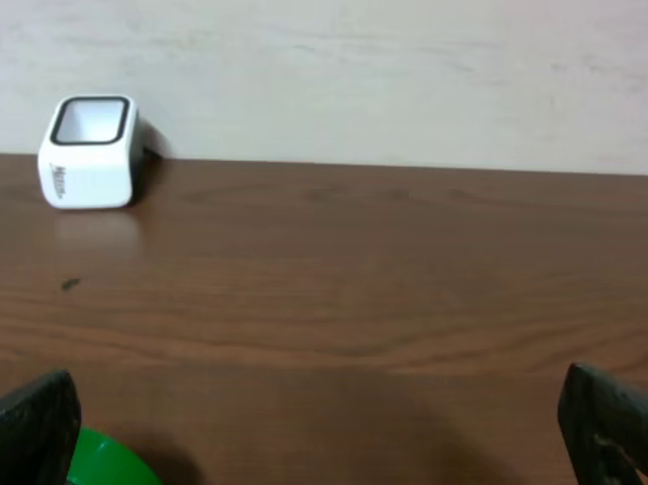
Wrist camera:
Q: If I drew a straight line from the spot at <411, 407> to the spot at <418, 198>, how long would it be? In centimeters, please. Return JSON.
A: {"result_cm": 29.1}
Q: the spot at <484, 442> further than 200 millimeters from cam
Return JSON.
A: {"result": true}
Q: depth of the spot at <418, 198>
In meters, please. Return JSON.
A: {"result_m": 0.541}
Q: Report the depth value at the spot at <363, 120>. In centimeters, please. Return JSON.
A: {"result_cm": 58.0}
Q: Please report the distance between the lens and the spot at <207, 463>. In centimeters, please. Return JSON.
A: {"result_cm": 26.0}
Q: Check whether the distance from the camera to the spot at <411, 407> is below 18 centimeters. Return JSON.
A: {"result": false}
